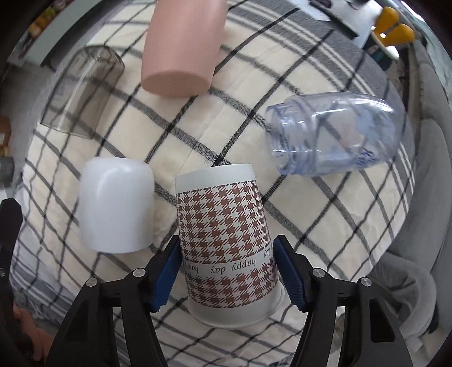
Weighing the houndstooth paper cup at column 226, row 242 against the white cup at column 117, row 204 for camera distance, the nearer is the houndstooth paper cup.
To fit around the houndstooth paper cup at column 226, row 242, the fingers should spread 5.2 cm.
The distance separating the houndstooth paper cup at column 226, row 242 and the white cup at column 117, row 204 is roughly 7.9 cm.
